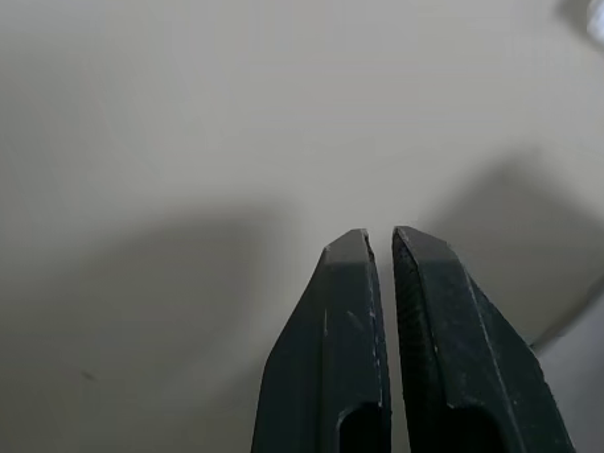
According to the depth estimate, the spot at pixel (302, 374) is 65 millimeters from the camera.
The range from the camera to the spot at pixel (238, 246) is 132 millimeters.
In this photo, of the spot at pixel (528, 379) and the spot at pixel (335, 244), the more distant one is the spot at pixel (335, 244).
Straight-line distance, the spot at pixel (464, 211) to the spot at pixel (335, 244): 70 millimeters.
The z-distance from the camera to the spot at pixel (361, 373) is 61 millimeters.
